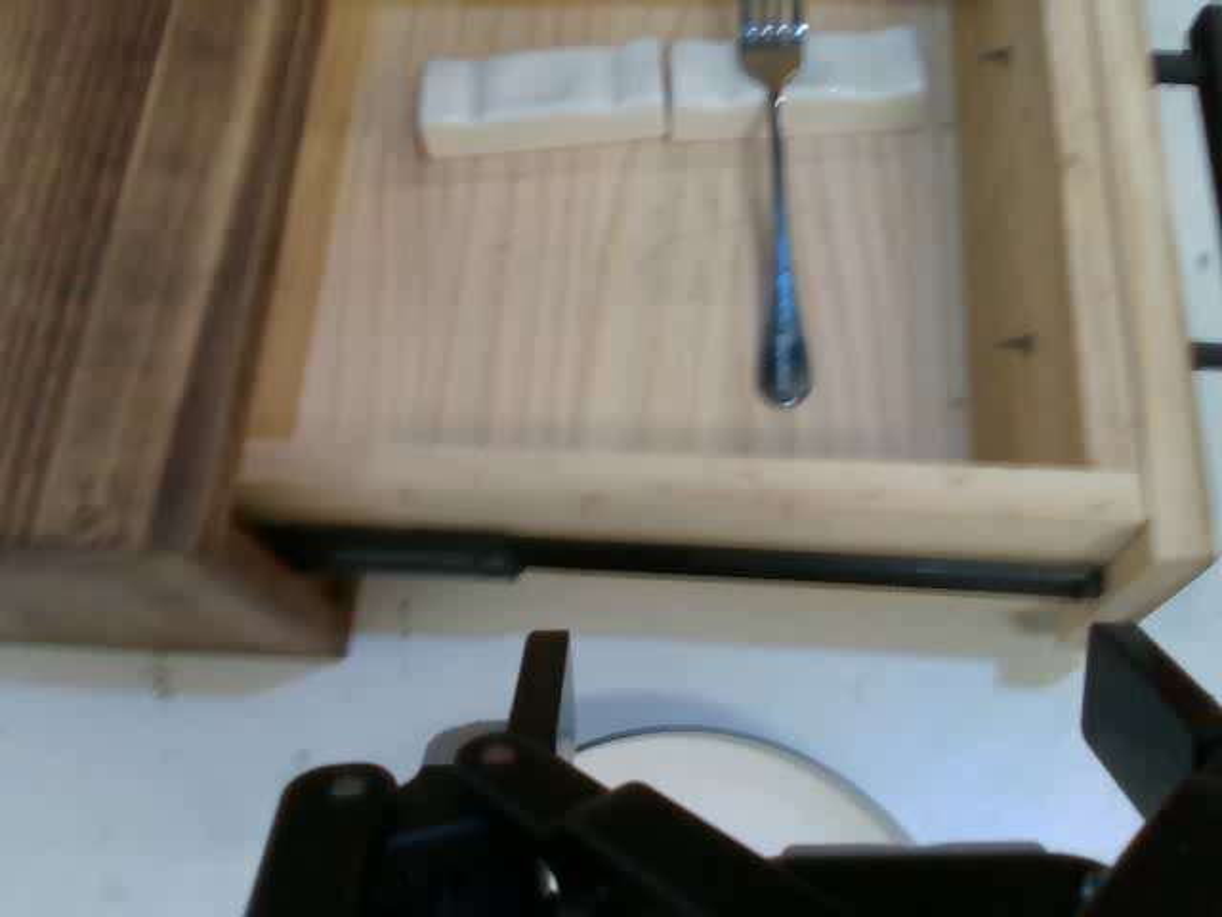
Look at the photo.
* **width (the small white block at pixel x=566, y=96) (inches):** 1.6
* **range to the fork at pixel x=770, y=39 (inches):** 18.8
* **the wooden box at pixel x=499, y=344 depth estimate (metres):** 0.469
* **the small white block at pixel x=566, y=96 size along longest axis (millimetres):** 104
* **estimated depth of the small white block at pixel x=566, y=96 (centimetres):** 48.8
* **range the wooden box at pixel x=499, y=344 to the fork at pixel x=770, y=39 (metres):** 0.168
